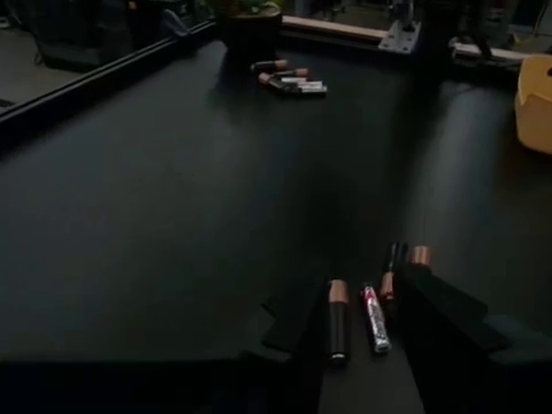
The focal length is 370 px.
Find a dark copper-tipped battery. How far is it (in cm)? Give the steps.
Pixel: (338, 339)
Endpoints: (338, 280), (338, 365)
Apparent size = 365 - 280 = 85 px
Real size ≈ 5.1 cm
Distance from the camera = focal length * real size / apparent size = 370 * 5.1 / 85 = 22.2 cm
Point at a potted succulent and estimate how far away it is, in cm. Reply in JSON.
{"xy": [246, 17], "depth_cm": 50.2}
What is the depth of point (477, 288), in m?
0.251
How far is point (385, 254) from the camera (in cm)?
26.9
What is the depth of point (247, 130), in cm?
38.9
